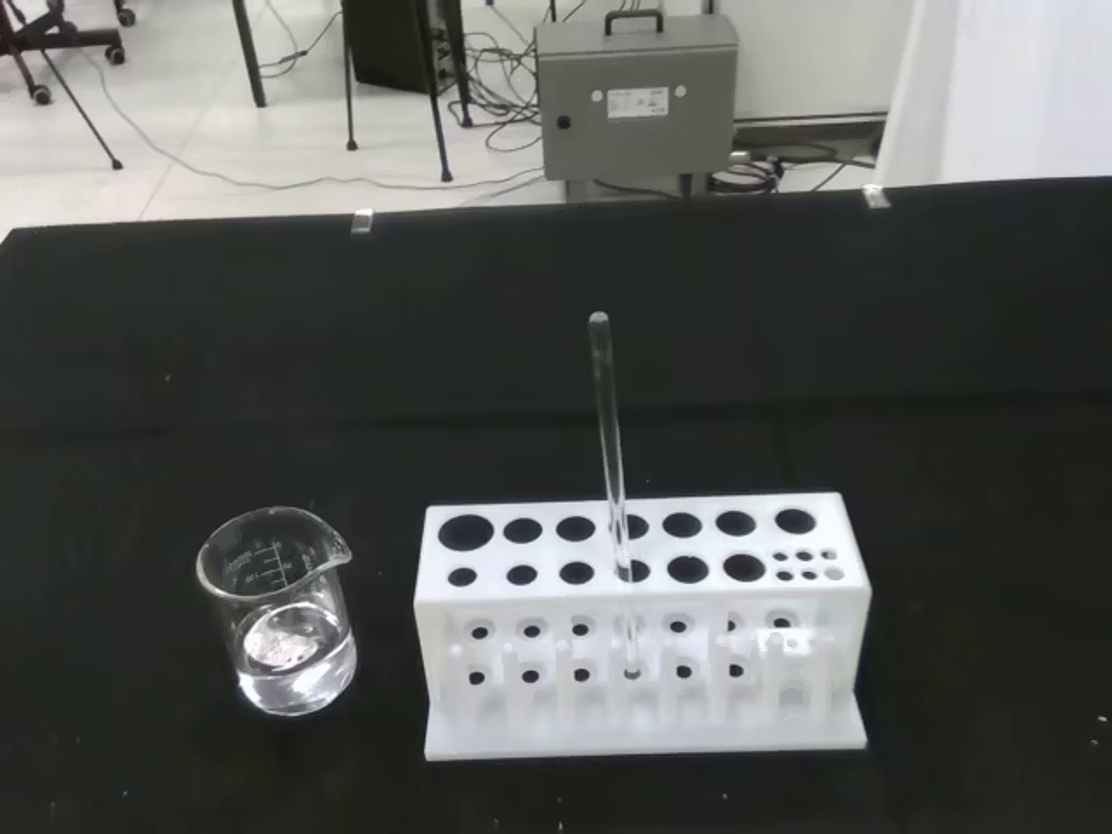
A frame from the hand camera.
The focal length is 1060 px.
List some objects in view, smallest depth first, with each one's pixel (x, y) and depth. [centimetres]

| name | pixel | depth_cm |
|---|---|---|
| glass stirring rod | [600, 336] | 44.8 |
| white test tube rack | [741, 626] | 54.0 |
| glass beaker | [271, 579] | 60.2 |
| gray metal box | [622, 96] | 237.5 |
| black cable | [765, 179] | 268.1 |
| black cable | [758, 152] | 275.9 |
| black cable | [504, 112] | 309.5 |

